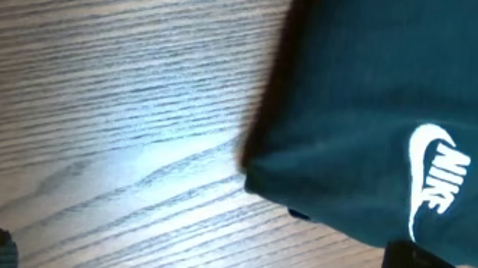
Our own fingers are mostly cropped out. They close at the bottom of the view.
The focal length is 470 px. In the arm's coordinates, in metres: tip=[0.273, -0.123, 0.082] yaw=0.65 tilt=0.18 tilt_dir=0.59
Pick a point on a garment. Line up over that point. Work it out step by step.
Garment: at (462, 139)
Where the gripper would land: (156, 69)
Offset right in the image ~ 0.118 m
Offset up in the image ~ -0.025 m
Image right, in the arm's axes = (cos(yaw), sin(yaw)) = (cos(0.65), sin(0.65)) = (0.796, 0.605)
Image up, in the arm's axes = (-sin(yaw), cos(yaw)) = (-0.605, 0.796)
Move = offset right * image right + offset up * image up = 0.118 * (0.796, 0.605) + (-0.025) * (-0.605, 0.796) = (0.109, 0.051) m
New position = tip + move = (0.273, -0.123) + (0.109, 0.051) = (0.382, -0.072) m
Length of the move = sqrt(0.109**2 + 0.051**2) = 0.120 m
Lined up to begin with (within 0.02 m)? 0.120 >= 0.02, so no
